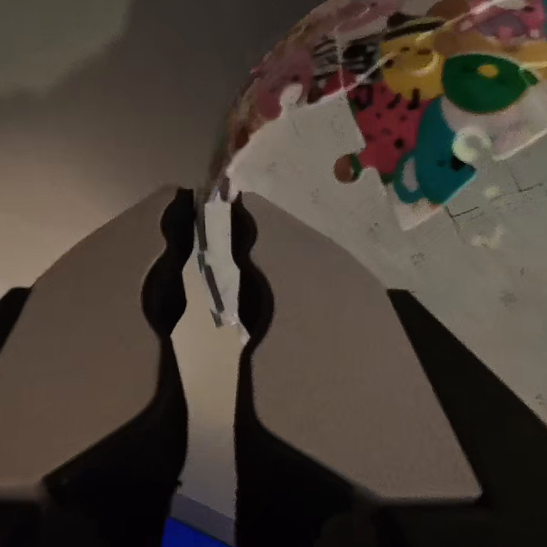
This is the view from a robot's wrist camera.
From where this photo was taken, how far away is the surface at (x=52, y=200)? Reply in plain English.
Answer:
The depth is 0.273 meters.
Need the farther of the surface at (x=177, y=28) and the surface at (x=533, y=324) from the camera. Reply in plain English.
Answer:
My answer is the surface at (x=177, y=28).
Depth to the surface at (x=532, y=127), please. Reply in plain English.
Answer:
Roughly 0.090 meters from the viewpoint.
